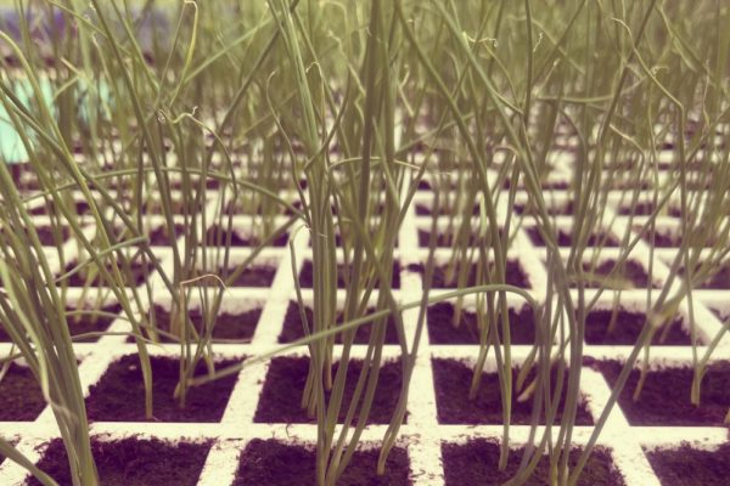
viewer distance to the soil block at (487, 397) (cm) ... 23.3
lens-to-point (250, 414) distance (cm) ... 22.2
direct distance point (264, 305)–the soil block at (487, 397) (cm) ... 7.1
